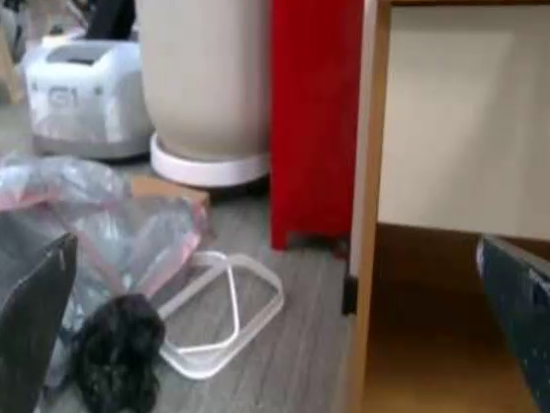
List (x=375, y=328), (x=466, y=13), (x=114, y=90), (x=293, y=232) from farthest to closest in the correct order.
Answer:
(x=114, y=90) → (x=293, y=232) → (x=375, y=328) → (x=466, y=13)

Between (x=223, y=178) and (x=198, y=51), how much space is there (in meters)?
0.228

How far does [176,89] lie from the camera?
106.6 centimetres

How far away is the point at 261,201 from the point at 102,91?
20.49 inches

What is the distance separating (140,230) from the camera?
0.880m

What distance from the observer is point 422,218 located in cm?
44.8

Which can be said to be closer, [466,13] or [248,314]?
[466,13]

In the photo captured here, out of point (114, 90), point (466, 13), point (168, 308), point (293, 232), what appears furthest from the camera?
point (114, 90)

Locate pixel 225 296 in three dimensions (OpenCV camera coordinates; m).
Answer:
(-0.094, 0.123, 0.879)

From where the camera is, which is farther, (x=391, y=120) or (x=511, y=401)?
(x=511, y=401)

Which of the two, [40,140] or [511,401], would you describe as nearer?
[511,401]

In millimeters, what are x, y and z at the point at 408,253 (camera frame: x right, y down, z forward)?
(206, 55, 786)

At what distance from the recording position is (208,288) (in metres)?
0.895

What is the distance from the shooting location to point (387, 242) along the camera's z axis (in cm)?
79.5

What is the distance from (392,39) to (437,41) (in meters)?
0.034

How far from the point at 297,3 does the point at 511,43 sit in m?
0.533

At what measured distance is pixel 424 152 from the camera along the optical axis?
1.400 ft

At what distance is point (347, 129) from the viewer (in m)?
0.929

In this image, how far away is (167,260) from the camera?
836 millimetres

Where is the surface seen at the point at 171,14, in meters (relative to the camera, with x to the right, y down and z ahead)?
(-0.220, -0.302, 1.015)

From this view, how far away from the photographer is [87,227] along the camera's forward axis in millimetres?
903

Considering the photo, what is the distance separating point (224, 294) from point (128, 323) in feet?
0.814

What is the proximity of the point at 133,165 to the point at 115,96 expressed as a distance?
0.157 m
